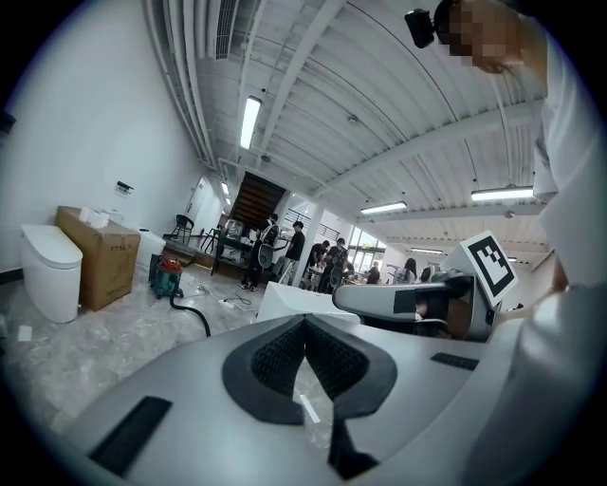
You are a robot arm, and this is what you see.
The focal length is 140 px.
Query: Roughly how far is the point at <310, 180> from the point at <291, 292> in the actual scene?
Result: 2.97 meters
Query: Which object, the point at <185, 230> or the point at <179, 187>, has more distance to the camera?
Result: The point at <185, 230>
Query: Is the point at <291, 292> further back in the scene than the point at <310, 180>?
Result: No
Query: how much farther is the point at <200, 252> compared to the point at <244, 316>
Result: 1.28 meters
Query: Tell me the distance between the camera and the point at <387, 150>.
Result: 1.79 meters
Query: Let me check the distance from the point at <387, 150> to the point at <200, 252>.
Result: 4.24 meters
